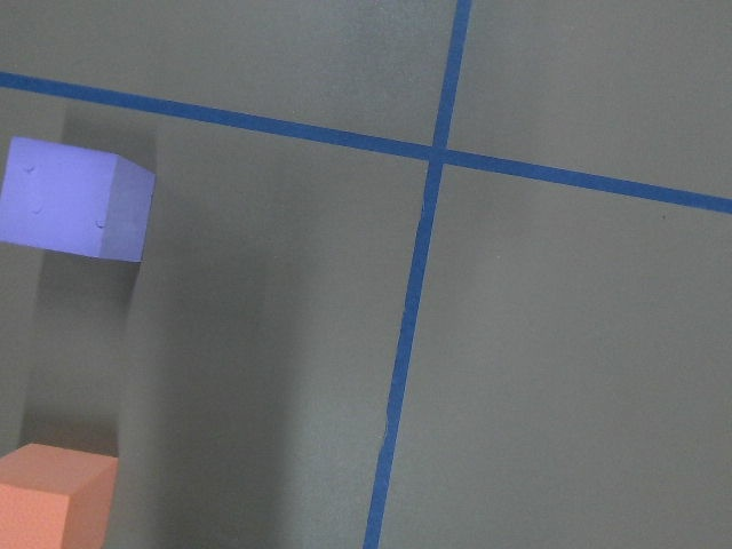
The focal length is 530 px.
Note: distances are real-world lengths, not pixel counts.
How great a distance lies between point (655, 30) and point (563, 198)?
137 mm

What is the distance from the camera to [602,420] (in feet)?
1.207

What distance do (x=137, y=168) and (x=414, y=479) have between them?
274 millimetres

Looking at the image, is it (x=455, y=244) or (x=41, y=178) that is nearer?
(x=41, y=178)

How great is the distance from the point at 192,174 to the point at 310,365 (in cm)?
15.4

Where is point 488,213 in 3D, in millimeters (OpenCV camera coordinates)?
(85, -41, 367)

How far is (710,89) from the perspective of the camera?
0.373 m

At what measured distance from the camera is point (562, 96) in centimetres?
36.9

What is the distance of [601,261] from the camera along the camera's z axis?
36.9 centimetres

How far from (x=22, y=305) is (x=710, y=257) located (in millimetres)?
477

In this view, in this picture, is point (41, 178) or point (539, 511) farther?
point (539, 511)

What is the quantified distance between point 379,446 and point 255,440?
0.277ft

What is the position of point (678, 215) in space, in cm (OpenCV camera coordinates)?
(22.0, -4.0, 37.1)

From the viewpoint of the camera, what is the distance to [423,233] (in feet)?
1.198

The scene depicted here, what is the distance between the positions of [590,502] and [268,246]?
0.939 ft

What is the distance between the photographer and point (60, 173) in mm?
298

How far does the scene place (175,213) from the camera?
360 millimetres

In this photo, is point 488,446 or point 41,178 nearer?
point 41,178

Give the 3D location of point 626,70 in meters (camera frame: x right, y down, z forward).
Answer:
(0.183, -0.143, 0.371)

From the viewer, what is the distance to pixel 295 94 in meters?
0.363

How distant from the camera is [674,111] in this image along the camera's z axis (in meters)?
0.372
